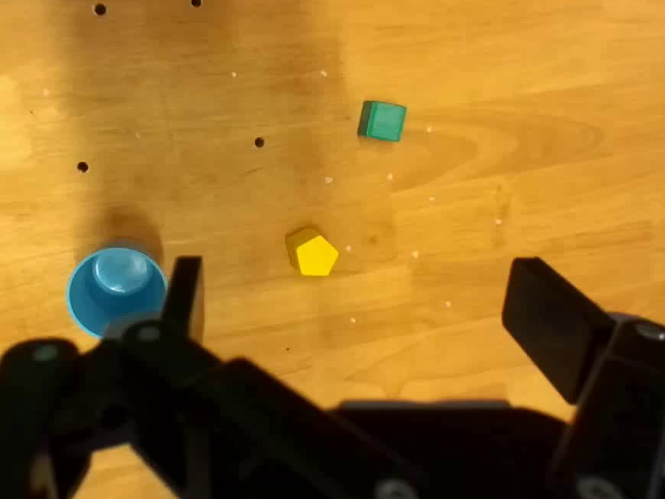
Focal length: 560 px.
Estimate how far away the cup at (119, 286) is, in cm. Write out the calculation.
Real span ≈ 9.0 cm
Endpoints: (68, 309), (160, 268)
Span in the image = sqrt((160 - 68)^2 + (309 - 268)^2) = 101 px
Depth = focal length * real span / span in the image = 560 * 9.0 / 101 = 49.9 cm
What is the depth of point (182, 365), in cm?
10.3
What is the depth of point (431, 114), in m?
0.536
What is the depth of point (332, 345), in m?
0.561
